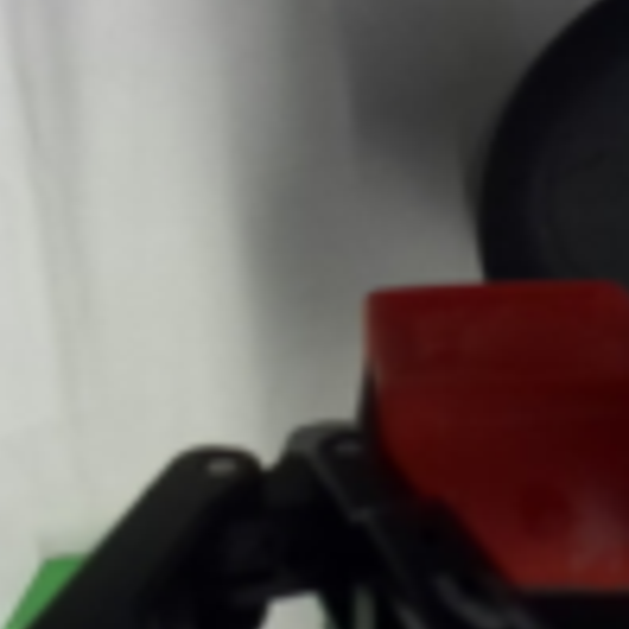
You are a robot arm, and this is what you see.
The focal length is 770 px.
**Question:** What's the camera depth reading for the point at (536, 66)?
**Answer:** 0.245 m

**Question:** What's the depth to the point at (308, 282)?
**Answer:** 0.331 m

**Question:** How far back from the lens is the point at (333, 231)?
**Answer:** 0.324 m

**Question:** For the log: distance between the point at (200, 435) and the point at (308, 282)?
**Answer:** 0.085 m

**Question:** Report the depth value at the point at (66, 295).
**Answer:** 0.336 m

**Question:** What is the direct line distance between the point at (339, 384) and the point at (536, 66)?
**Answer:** 0.161 m

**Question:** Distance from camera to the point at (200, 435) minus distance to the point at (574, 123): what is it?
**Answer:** 0.049 m

